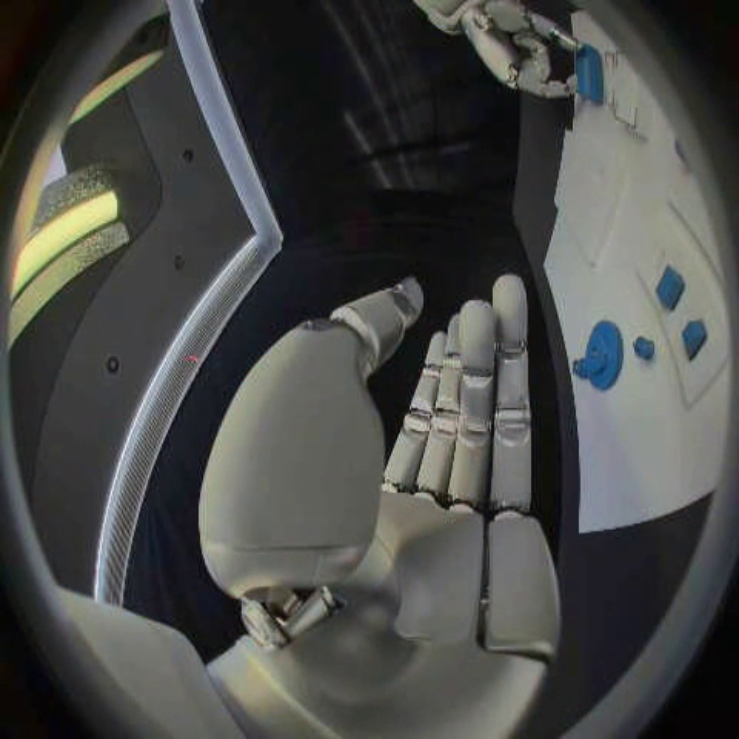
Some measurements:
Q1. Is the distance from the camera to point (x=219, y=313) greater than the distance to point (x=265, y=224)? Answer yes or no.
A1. No

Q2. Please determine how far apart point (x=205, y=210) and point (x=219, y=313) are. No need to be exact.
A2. ~23 inches

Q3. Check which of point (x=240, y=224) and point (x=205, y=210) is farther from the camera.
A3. Point (x=240, y=224)

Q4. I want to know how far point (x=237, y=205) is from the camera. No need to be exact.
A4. ~44 inches

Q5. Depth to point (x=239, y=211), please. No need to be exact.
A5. ~45 inches

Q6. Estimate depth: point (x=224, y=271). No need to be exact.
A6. ~43 inches

